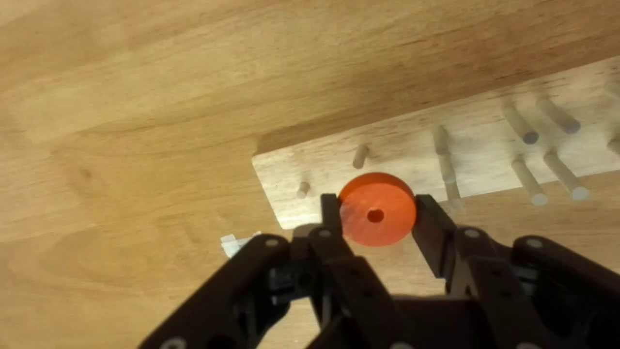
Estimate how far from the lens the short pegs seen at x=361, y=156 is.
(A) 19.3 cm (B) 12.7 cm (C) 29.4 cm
(A)
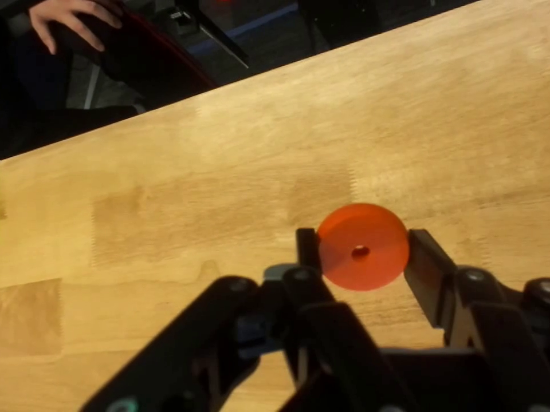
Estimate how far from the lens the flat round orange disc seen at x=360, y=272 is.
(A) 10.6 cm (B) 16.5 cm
(B)
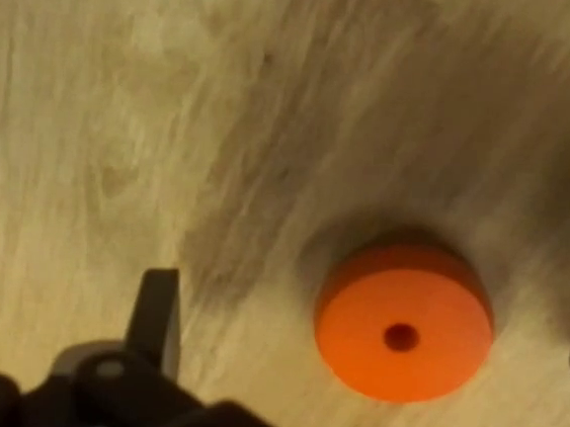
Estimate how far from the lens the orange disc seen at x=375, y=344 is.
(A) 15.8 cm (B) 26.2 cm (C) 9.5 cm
(A)
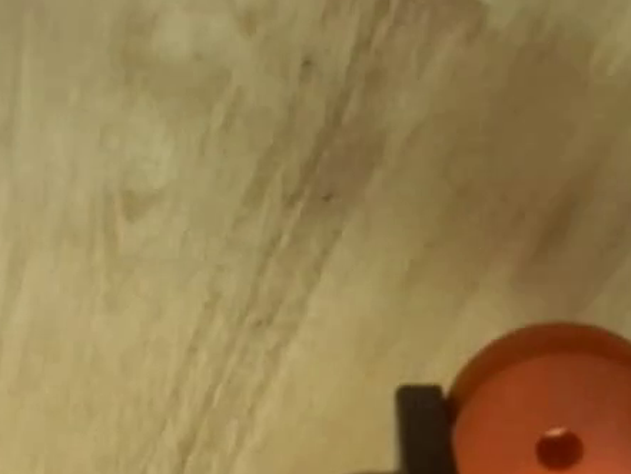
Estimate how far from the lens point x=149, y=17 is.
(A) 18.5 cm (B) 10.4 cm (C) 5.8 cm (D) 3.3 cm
(A)
